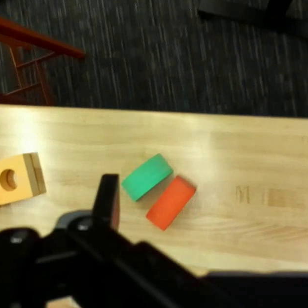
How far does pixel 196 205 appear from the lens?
569 millimetres

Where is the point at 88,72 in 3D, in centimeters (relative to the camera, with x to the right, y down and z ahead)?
(-29.4, -37.0, 162.7)

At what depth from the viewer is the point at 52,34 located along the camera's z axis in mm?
1643

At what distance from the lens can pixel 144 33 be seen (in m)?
1.550

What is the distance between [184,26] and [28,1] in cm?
73.4

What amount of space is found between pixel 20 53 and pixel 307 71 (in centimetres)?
124.6

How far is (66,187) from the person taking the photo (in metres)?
0.617

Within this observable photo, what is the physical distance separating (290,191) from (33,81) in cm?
138.6

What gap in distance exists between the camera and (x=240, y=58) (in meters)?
1.481

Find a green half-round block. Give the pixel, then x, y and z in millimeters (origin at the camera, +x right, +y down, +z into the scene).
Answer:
(146, 177), at (-11, 35, 544)

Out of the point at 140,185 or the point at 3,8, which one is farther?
the point at 3,8

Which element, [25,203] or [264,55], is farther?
[264,55]

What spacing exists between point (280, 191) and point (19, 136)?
44.1 cm

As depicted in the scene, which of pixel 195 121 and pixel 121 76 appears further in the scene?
pixel 121 76

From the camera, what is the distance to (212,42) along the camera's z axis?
1.496 m

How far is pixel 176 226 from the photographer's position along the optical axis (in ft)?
1.894

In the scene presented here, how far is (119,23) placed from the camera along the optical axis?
61.68 inches

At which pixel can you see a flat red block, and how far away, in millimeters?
[171, 202], 538 millimeters

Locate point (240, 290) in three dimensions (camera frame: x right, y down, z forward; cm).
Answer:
(2.1, 3.3, 8.9)
